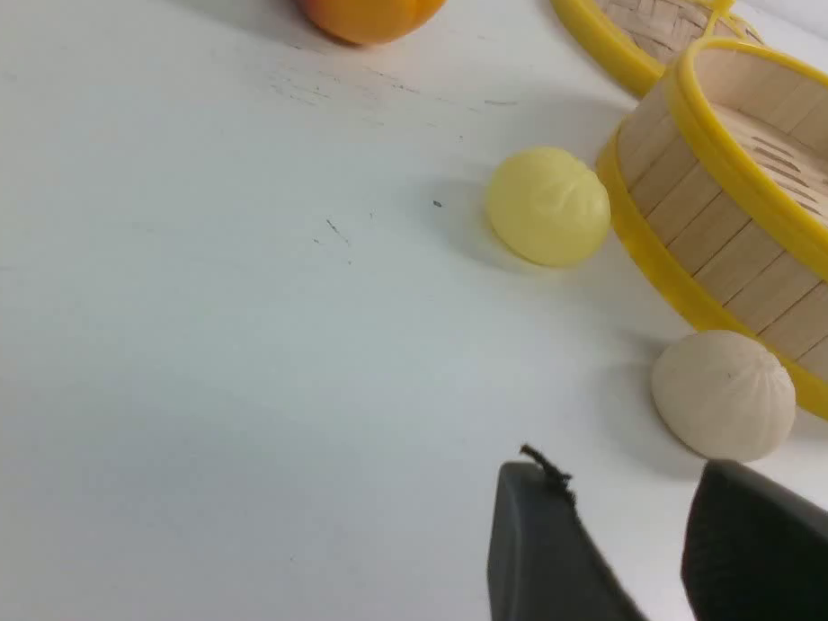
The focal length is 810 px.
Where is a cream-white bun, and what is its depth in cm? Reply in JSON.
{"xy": [723, 395], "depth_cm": 29.3}
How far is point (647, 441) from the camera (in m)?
0.303
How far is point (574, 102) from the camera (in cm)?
48.8
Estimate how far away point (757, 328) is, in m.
0.355
